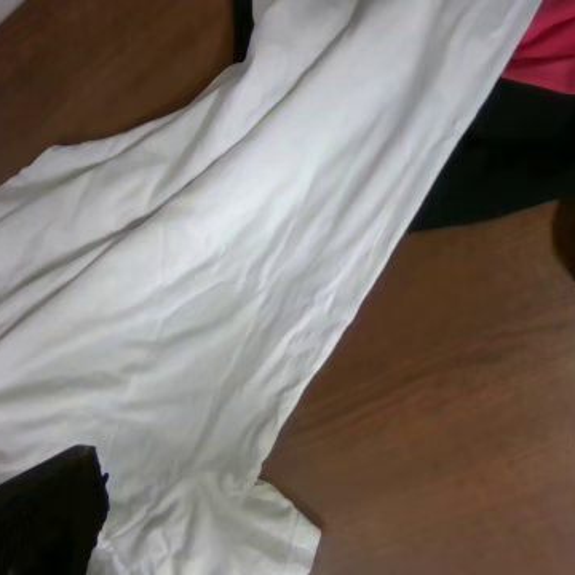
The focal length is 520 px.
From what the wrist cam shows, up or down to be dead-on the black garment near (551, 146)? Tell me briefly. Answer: The answer is up.
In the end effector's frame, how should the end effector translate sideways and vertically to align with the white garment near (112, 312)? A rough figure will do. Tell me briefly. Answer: Go 193mm to the left and 126mm down.
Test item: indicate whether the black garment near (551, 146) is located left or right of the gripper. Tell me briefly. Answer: Easy: right.
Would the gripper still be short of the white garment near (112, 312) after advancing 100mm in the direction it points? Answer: Yes
